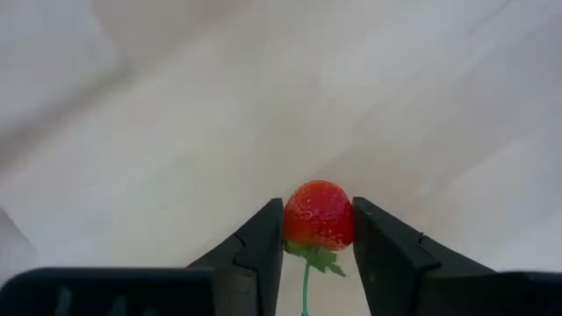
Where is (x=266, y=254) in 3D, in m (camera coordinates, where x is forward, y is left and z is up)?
(0.067, 0.004, -0.022)

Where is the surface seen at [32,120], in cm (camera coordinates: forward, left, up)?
(14.9, 13.3, 2.1)

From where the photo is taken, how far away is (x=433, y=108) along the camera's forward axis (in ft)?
0.509

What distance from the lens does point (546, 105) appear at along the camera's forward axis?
0.514ft

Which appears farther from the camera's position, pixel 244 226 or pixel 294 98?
pixel 294 98

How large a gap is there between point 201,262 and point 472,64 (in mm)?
169

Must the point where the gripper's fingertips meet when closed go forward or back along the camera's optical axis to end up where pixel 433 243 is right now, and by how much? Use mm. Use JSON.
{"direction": "back", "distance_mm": 43}

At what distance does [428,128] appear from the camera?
0.156 metres

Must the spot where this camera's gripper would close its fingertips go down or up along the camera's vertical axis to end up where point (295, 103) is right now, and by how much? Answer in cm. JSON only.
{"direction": "up", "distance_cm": 5.0}

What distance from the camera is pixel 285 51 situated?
150 millimetres

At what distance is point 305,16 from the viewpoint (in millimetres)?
149

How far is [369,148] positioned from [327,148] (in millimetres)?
23

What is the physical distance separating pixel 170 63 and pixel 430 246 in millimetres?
144

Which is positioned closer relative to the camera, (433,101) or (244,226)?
(244,226)

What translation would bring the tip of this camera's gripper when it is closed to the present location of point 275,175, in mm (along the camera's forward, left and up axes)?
(46, 15, 11)

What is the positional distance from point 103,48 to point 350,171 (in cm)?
14.7

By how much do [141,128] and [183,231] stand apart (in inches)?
2.37

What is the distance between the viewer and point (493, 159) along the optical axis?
159 mm

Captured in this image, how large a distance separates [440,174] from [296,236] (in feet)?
0.353

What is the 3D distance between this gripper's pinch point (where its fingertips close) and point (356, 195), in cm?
5.8

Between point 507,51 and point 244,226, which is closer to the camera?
point 244,226

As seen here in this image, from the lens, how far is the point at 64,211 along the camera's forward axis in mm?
154

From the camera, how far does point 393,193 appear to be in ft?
0.522

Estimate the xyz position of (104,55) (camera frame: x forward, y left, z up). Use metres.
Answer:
(0.148, 0.094, 0.055)

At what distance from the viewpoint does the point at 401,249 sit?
64 millimetres
